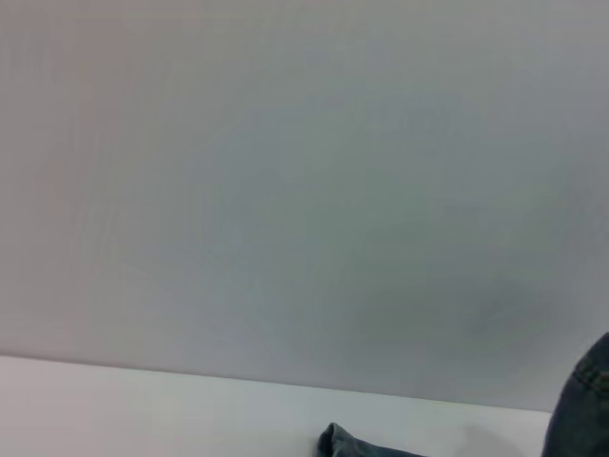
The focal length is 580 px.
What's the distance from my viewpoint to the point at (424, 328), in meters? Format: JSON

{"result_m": 0.435}

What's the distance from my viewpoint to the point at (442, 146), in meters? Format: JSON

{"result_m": 0.368}

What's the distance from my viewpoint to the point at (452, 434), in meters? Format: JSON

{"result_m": 0.439}

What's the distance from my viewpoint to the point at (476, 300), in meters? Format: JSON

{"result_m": 0.431}

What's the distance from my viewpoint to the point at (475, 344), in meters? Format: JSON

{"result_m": 0.451}

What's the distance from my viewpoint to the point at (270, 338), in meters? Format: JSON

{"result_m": 0.413}

